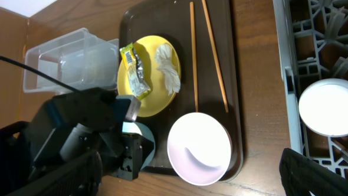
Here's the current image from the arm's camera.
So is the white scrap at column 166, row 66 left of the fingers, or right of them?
For the white scrap at column 166, row 66, it's left.
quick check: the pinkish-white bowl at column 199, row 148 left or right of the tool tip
It's right for the pinkish-white bowl at column 199, row 148.
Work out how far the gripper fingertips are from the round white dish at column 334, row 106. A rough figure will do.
Estimated at 17 cm.
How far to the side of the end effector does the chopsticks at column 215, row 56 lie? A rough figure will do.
5 cm to the right or so.
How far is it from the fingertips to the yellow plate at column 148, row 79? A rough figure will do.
Something like 37 cm.
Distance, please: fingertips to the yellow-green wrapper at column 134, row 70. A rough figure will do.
About 37 cm from the yellow-green wrapper at column 134, row 70.
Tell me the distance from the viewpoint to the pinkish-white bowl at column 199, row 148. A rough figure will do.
I'd say 36 cm.
